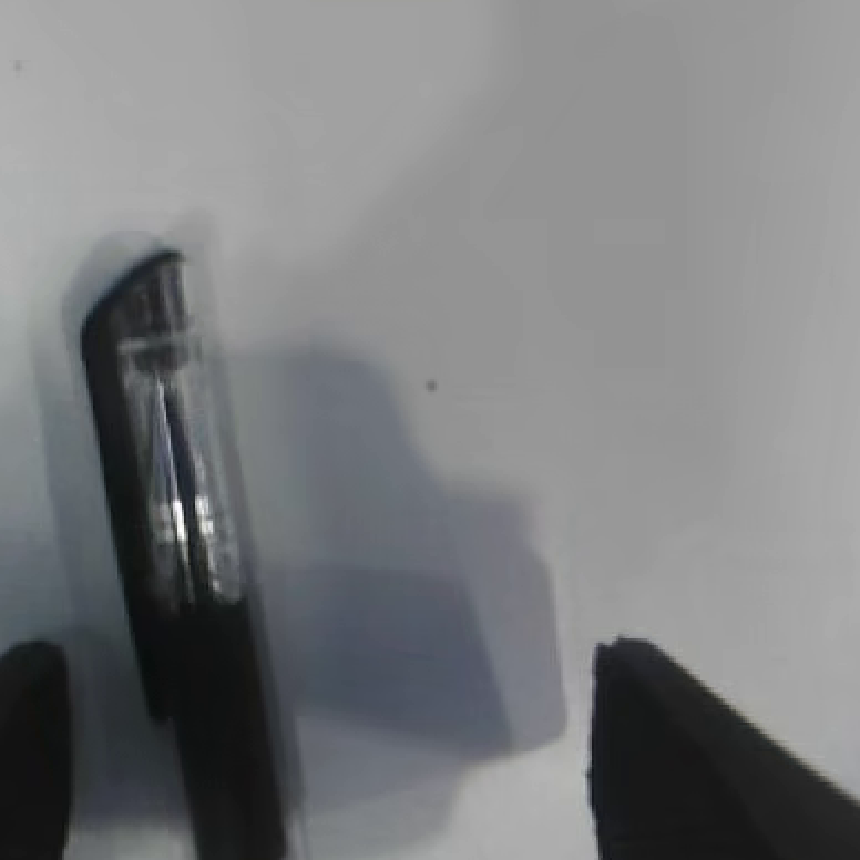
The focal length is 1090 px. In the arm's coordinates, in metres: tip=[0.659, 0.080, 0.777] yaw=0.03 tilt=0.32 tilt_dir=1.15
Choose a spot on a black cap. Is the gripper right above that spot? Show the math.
Black cap: at (182, 599)
Going straight down, the gripper lands at: (326, 704)
Gap right in the image ≈ -0.017 m
Gap up in the image ≈ 0.015 m
Image right, in the arm's axes = (cos(yaw), sin(yaw)) = (cos(0.03), sin(0.03)) = (1.000, 0.030)
Image up, in the arm's axes = (-sin(yaw), cos(yaw)) = (-0.030, 1.000)
Move = gap right * image right + gap up * image up = -0.017 * (1.000, 0.030) + 0.015 * (-0.030, 1.000) = (-0.017, 0.014) m
Target = tip + move = (0.659, 0.080) + (-0.017, 0.014) = (0.642, 0.094) m
Distance to move = sqrt((-0.017)^2 + 0.014^2) = 0.022 m
Lined up (within 0.02 m)? 0.022 >= 0.02, so no
